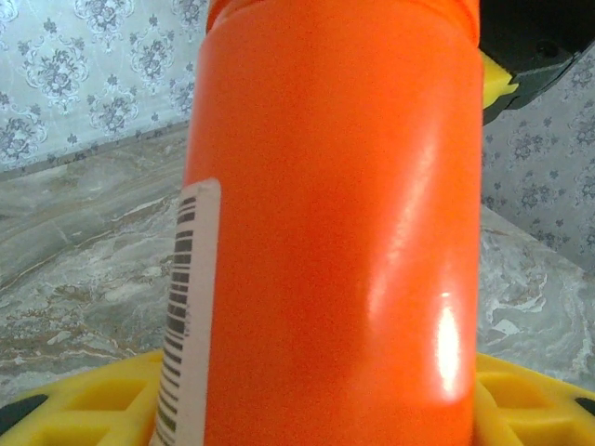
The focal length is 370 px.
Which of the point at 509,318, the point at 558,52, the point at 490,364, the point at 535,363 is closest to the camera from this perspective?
the point at 490,364

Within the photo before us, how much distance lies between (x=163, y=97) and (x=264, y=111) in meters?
0.52

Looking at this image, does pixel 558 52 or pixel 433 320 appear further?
pixel 558 52

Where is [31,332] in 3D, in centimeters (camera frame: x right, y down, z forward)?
(-21.8, 8.7, 29.0)

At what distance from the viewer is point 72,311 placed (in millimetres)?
310

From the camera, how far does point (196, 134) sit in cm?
6.3

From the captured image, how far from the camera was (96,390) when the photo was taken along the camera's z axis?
0.07 metres

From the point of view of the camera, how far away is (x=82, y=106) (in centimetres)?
42.9

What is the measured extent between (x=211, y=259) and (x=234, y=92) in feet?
0.09

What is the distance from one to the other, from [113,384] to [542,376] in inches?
3.18

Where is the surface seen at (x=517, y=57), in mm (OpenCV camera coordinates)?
(63, -48, 105)

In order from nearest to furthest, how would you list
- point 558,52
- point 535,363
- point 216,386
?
point 216,386
point 558,52
point 535,363

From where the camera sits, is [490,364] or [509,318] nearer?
[490,364]

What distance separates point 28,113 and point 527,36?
0.46 m

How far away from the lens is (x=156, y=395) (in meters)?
0.07

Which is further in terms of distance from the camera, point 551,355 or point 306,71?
point 551,355

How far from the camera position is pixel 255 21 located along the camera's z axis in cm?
5.6

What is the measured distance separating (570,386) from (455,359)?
28mm

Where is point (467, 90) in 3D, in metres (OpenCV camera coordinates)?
(0.027, -0.021, 0.058)

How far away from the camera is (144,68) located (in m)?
0.46

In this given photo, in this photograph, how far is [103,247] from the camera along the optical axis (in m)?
0.36

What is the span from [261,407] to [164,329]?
30.3 cm

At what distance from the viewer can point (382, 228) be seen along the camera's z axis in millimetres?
51
